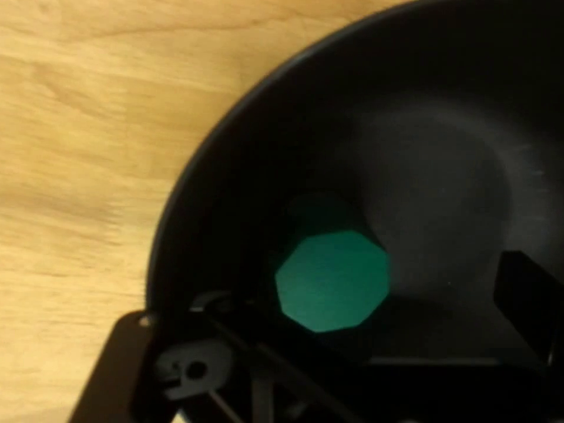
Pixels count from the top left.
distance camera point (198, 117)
0.157 m
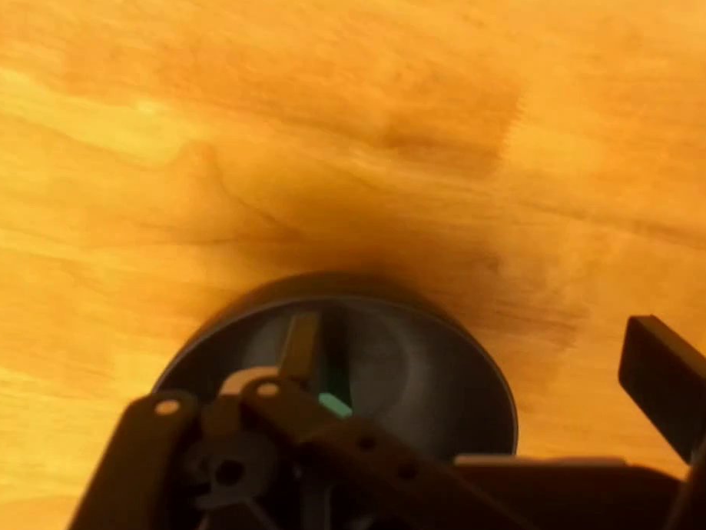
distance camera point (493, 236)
0.285 m
